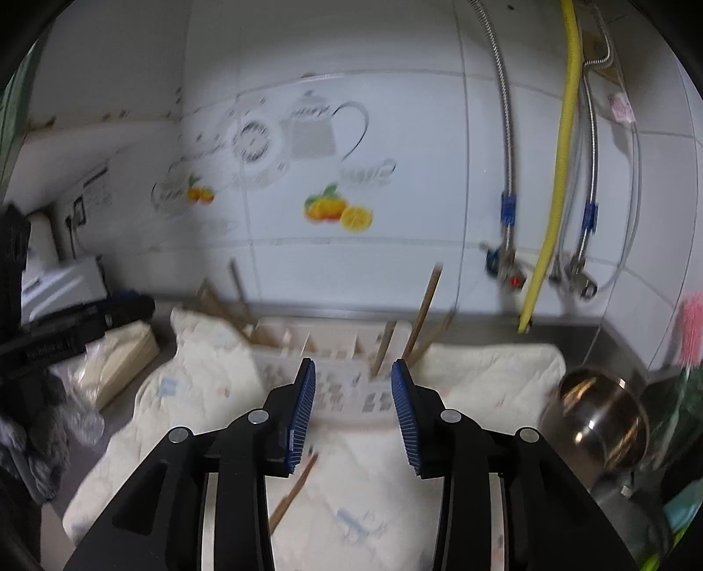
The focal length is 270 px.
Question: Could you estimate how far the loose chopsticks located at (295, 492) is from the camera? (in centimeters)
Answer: 26.2

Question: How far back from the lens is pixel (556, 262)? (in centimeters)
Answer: 33.1

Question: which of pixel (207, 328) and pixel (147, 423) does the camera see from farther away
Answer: pixel (207, 328)

